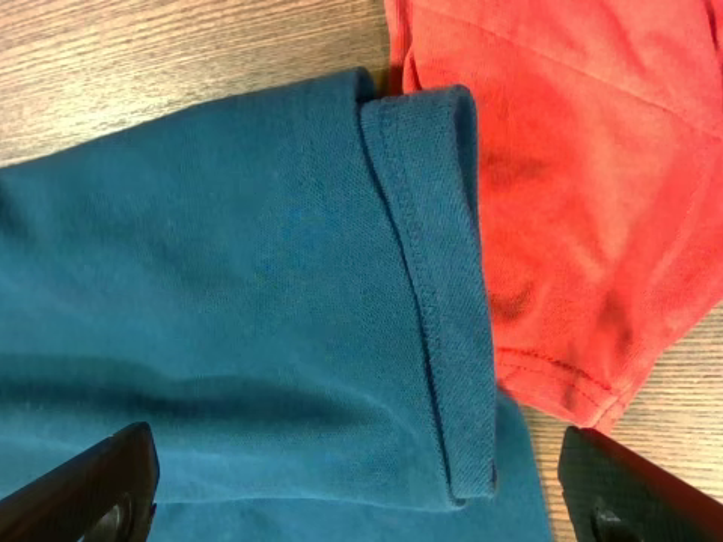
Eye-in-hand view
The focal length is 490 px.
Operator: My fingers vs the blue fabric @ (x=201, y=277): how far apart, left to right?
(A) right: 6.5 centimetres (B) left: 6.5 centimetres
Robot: B
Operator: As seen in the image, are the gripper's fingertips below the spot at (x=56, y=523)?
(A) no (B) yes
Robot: A
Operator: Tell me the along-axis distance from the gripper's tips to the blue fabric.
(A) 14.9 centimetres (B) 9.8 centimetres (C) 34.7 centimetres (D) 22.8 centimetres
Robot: B
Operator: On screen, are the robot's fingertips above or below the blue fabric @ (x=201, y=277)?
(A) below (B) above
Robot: A
